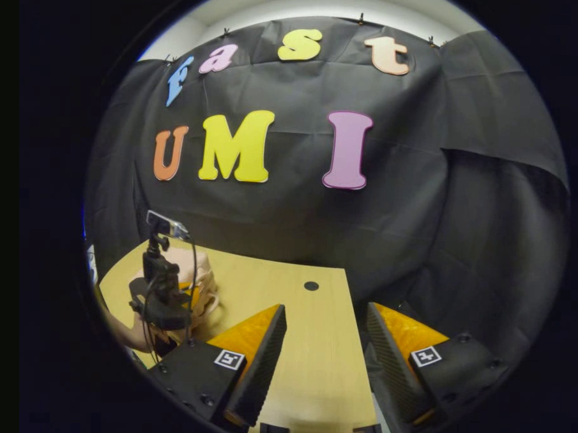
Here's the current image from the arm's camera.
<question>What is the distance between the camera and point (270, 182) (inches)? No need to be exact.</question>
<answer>32 in.</answer>
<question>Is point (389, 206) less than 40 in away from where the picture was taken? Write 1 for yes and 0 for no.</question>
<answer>1</answer>
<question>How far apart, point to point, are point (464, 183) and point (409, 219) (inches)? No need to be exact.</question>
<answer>12 in.</answer>
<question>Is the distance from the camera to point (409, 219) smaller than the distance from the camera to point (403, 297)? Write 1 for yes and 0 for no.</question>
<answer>1</answer>
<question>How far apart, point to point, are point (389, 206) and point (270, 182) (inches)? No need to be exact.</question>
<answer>19 in.</answer>
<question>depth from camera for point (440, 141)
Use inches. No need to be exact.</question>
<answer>27 in.</answer>
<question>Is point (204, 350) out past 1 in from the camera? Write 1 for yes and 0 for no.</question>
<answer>1</answer>
